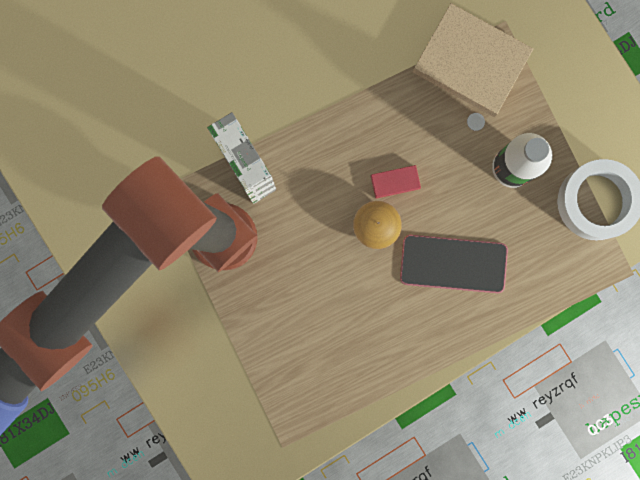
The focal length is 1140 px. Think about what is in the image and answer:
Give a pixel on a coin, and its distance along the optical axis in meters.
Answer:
(475, 121), 1.621 meters

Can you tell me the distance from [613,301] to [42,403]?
1.184 m

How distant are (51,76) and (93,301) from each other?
24.73 inches

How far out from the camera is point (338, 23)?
5.356ft

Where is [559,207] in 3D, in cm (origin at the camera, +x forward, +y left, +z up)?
(160.6, -33.7, 4.6)

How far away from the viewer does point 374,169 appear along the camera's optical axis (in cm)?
161.8

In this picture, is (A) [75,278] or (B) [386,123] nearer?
(A) [75,278]

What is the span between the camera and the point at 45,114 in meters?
1.624

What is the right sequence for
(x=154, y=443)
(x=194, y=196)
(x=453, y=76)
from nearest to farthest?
(x=194, y=196) → (x=453, y=76) → (x=154, y=443)

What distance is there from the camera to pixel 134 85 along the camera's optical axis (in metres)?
1.627

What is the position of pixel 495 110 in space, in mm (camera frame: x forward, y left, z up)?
(1593, -245, 181)

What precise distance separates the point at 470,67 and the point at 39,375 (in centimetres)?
76.2

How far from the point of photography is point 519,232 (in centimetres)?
161.4

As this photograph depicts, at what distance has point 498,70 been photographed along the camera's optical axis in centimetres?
159.6

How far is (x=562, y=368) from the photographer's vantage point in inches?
91.73

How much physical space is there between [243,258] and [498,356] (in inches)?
36.01

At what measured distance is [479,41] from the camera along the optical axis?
159.8 centimetres

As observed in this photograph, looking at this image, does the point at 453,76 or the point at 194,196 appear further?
the point at 453,76

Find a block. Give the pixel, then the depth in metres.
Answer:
[395, 181], 1.599 metres
